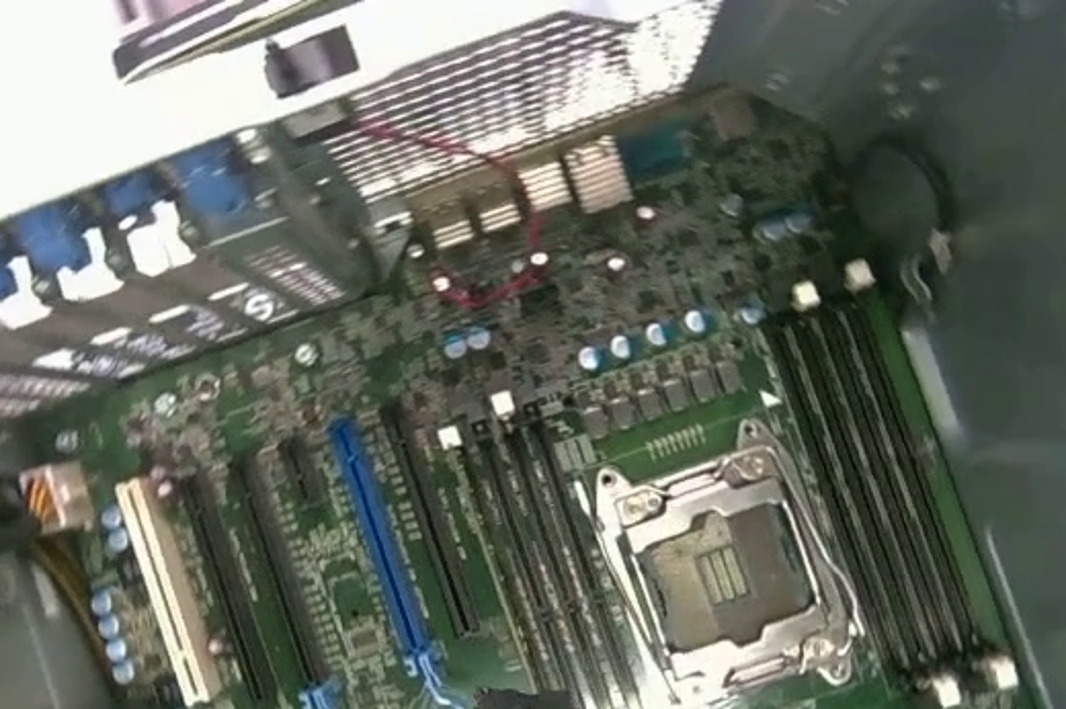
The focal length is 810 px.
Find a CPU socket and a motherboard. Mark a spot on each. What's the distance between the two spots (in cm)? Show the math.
CPU socket: at (730, 582), depth ≈ 29.7 cm
Motherboard: at (613, 460), depth ≈ 30.3 cm
Gap across the image ≈ 6.2 cm
Depth gap = 30.3 − 29.7 = 0.6 cm
Straight-line distance = √(gap across the image² + depth gap²) = √(6.2² + 0.6²) = 6.2 cm
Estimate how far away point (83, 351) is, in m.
0.258
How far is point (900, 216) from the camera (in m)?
0.270
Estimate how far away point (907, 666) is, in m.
0.290
